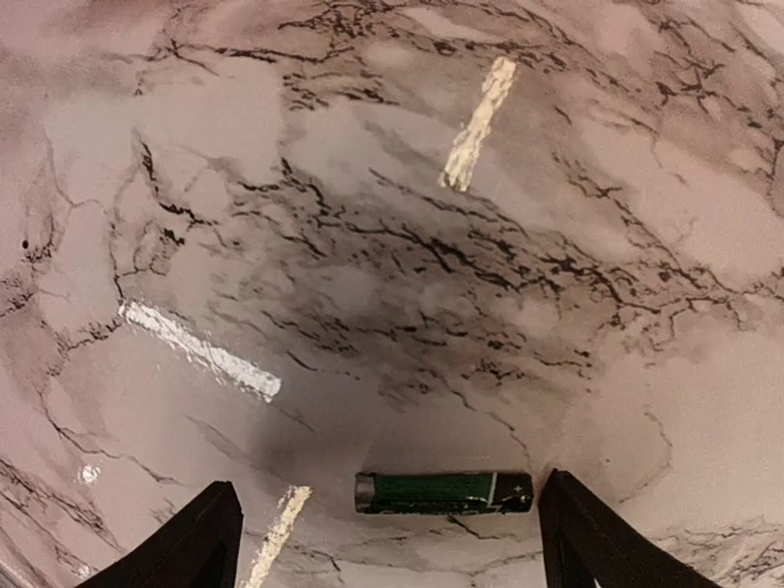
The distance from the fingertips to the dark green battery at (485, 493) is 0.023 m.
